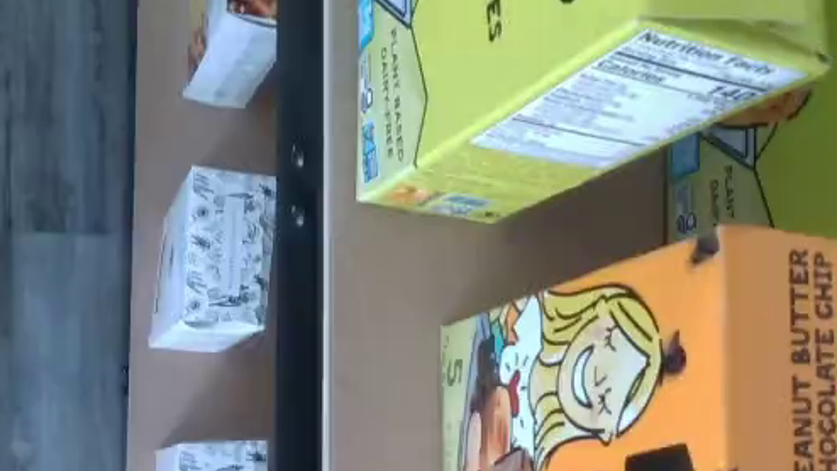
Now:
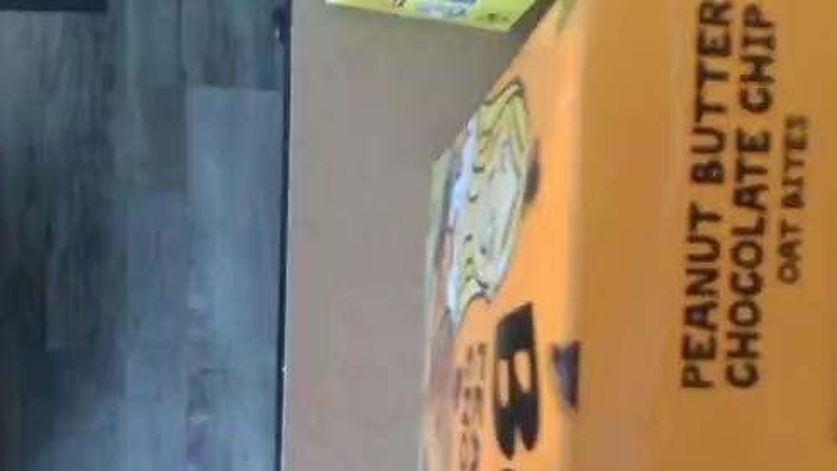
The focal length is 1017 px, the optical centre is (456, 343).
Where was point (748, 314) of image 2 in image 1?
[829, 446]
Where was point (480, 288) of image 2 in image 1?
[585, 432]
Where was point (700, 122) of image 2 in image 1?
[795, 325]
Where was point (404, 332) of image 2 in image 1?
[424, 468]
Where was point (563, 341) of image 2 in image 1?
[725, 468]
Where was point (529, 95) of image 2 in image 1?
[647, 300]
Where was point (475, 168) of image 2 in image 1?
[549, 341]
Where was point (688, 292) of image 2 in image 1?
[795, 433]
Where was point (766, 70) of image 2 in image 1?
[828, 292]
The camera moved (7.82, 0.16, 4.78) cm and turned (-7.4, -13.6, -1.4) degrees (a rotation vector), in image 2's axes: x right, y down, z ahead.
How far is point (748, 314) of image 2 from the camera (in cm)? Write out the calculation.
In image 1: (829, 446)
Lens distortion: small
Corrected for the turn = (829, 446) rotated by (7.4, 13.6, 1.4) degrees = (1131, 332)
Disparity in x = 1131 - 748 = 383 px
Pixels from centre = 1131 - 456 = 675 px
Depth = (focal length * move right - pixels from centre * move ahead) / disparity = (1017 * 7.82 - 675 * 4.78) / 383 = (7952.94 - 3226.5) / 383 = 4726.44 / 383 = 12.3 cm
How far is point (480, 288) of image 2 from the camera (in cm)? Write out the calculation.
In image 1: (585, 432)
Lens distortion: small
Corrected for the turn = (585, 432) rotated by (7.4, 13.6, 1.4) degrees = (842, 308)
Disparity in x = 842 - 480 = 362 px
Pixels from centre = 842 - 456 = 386 px
Depth = (focal length * move right - pixels from centre * move ahead) / disparity = (1017 * 7.82 - 386 * 4.78) / 362 = (7952.94 - 1845.08) / 362 = 6107.86 / 362 = 16.9 cm
